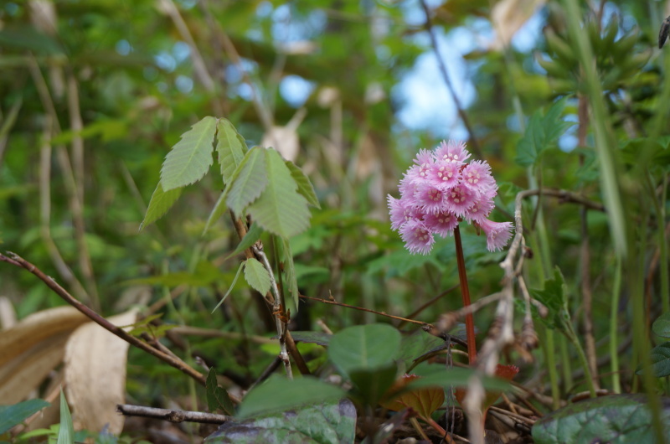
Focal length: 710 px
the dry brown leaf at (97,374) depth estimate ... 397 millimetres
the spot at (373,375) depth estimate ... 222 millimetres
the thin twig at (365,310) depth estimate ... 302 millimetres
the pink flower cluster depth estimate ... 272 millimetres
the dead stick at (172,414) depth estimate ... 296 millimetres
the red flower stem at (466,299) depth estimate ... 275 millimetres
the spot at (427,172) camera depth ... 276 millimetres
